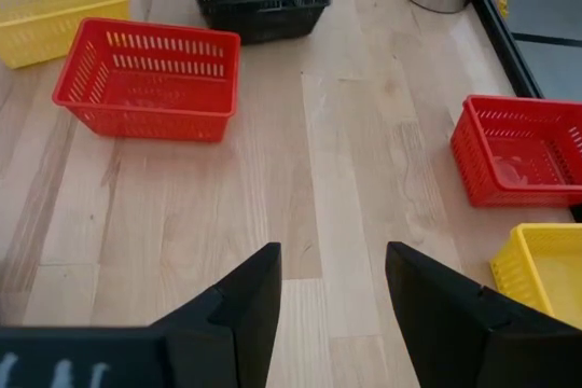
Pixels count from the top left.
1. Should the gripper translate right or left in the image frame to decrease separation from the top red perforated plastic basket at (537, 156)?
Right.
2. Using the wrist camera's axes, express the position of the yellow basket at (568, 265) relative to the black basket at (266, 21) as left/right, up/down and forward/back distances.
Right: 30.8 centimetres, down: 27.2 centimetres, back: 5.5 centimetres.
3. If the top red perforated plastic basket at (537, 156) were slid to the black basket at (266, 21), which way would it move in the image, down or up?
Up.
